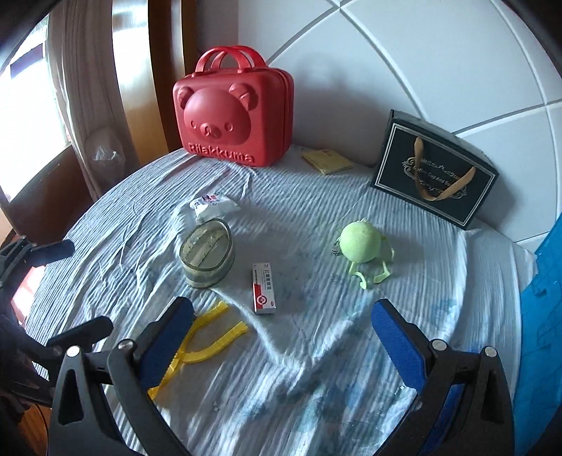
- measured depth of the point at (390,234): 14.8 in
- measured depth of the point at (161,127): 24.5 in
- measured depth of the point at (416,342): 2.7 in
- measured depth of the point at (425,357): 2.4 in
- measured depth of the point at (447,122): 14.0 in
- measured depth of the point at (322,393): 8.0 in
